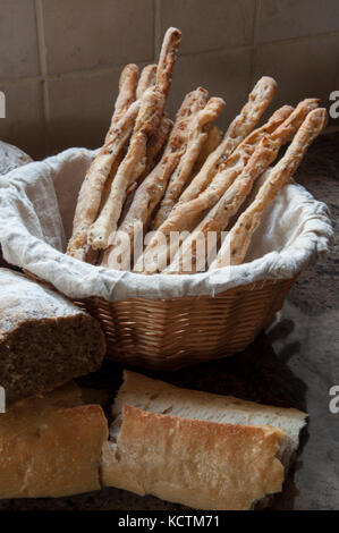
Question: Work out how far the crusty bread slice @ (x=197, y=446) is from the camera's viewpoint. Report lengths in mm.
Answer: 701 millimetres

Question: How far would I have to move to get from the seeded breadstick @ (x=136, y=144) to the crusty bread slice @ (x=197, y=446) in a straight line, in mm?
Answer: 278 millimetres

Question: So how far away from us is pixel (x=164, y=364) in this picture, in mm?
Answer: 792 millimetres

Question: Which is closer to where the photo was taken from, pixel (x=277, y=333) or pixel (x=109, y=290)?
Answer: Pixel (x=109, y=290)

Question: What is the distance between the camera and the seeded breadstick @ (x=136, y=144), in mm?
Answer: 857 millimetres

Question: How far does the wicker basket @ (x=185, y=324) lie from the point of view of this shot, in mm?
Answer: 761 millimetres

